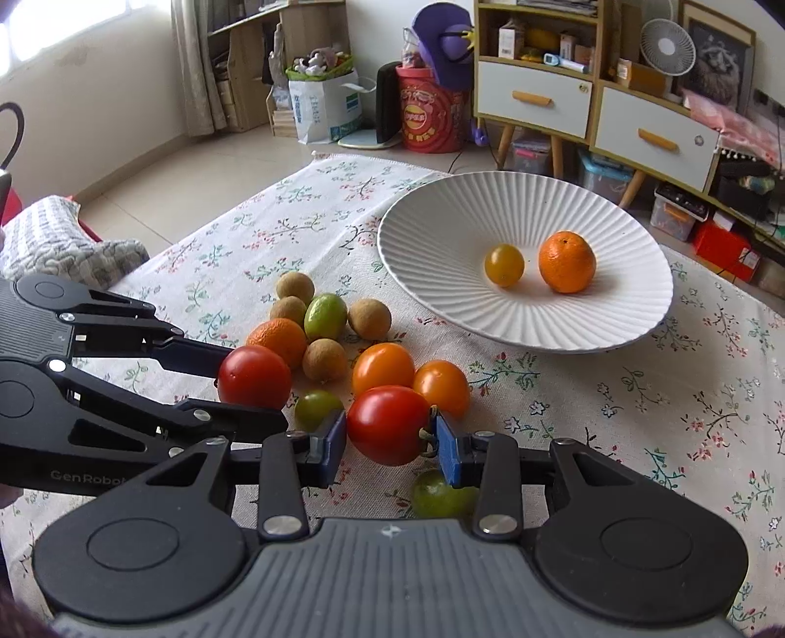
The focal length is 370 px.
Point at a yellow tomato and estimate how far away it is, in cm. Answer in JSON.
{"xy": [503, 264], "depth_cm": 23.1}
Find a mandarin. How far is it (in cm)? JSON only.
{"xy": [566, 262], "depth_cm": 21.4}
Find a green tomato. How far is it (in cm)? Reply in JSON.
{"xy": [322, 317], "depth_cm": 21.8}
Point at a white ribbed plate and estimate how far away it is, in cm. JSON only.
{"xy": [441, 236], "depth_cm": 26.3}
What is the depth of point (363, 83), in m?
1.309
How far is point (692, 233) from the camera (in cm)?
80.8
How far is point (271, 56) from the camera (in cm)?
121.5
